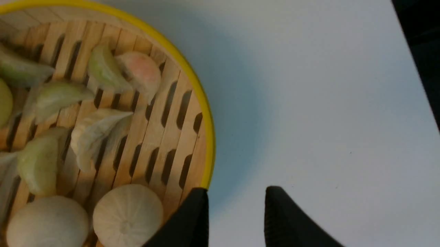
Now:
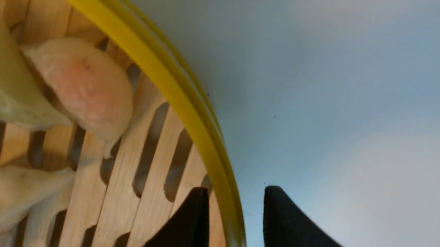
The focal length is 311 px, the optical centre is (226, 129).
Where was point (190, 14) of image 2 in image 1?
[185, 51]
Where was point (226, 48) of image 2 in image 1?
[203, 65]
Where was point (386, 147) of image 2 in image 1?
[296, 113]
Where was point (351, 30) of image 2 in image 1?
[263, 54]
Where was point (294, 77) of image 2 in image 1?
[238, 77]
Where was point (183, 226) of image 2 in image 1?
on the gripper
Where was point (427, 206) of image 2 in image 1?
[330, 149]
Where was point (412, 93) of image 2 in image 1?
[303, 83]
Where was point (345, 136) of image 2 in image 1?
[271, 107]
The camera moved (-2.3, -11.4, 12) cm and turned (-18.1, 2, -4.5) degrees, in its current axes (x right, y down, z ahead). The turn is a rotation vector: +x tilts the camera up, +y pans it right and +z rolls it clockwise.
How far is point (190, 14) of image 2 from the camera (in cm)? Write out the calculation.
In image 1: (185, 51)
Lens distortion: small
Corrected for the turn = (185, 51) rotated by (18.1, -2, 4.5) degrees = (178, -72)
Disparity in y = -72 - 14 = -86 px
Pixels from centre = -72 - 129 = -201 px
Depth = (focal length * move down - pixels from centre * move ahead) / disparity = (311 * (-11.4) - (-201) * 12) / (-86) = (-3545.4 - (-2412)) / (-86) = -1133.4 / (-86) = 13.2 cm
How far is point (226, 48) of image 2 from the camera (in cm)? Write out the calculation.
In image 1: (203, 65)
Lens distortion: small
Corrected for the turn = (203, 65) rotated by (18.1, -2, 4.5) degrees = (198, -51)
Disparity in y = -51 - 48 = -99 px
Pixels from centre = -51 - 129 = -180 px
Depth = (focal length * move down - pixels from centre * move ahead) / disparity = (311 * (-11.4) - (-180) * 12) / (-99) = (-3545.4 - (-2160)) / (-99) = -1385.4 / (-99) = 14.0 cm
